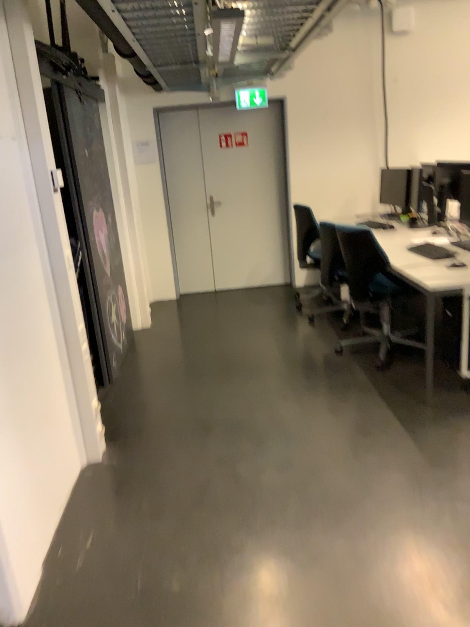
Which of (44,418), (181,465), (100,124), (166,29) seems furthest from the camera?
(100,124)

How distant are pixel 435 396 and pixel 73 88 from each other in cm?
331

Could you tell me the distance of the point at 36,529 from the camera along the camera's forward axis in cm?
211

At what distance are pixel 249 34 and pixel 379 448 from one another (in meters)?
2.63

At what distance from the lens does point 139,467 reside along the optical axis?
8.82 feet

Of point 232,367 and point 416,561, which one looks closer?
point 416,561

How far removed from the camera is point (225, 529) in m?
2.20

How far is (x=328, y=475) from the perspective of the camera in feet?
8.20

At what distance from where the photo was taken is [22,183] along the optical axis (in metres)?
2.25

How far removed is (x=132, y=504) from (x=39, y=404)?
0.64 meters

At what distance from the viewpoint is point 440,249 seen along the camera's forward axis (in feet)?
11.8

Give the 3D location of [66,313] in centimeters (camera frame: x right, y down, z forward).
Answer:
(-84, 3, 263)

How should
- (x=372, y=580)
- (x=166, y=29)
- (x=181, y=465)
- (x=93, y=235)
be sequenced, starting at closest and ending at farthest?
1. (x=372, y=580)
2. (x=181, y=465)
3. (x=166, y=29)
4. (x=93, y=235)

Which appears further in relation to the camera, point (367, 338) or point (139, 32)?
point (367, 338)

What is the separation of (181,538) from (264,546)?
0.35 m

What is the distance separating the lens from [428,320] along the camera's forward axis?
2.98 metres

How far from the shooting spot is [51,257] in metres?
2.48

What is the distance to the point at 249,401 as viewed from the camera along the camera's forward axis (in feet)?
10.8

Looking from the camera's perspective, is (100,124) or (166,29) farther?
(100,124)

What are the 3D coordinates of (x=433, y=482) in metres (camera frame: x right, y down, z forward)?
(0.90, 0.80, 2.38)

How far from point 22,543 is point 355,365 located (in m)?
2.44

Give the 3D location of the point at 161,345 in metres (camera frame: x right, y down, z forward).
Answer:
(-0.60, 0.32, 4.35)

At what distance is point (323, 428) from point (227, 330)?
5.97 ft
